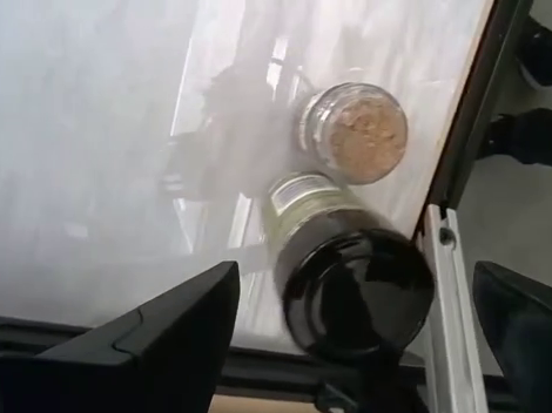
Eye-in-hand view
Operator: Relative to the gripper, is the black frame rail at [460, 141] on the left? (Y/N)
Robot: N
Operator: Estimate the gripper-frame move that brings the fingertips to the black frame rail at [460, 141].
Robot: right: 6.7 cm; up: 2.1 cm; forward: 12.2 cm
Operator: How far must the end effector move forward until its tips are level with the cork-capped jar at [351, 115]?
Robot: 4.6 cm
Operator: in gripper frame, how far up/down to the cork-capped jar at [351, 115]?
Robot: up: 4.2 cm
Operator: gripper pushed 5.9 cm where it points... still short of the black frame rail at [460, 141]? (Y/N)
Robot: Y
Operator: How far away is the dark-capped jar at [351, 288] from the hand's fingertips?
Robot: 0.7 cm
